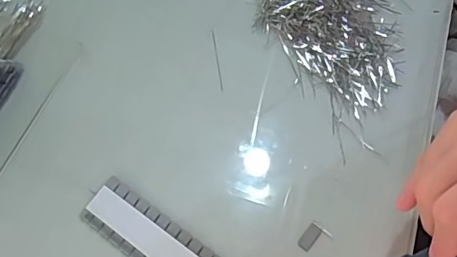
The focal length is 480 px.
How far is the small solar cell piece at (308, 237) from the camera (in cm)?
36.7
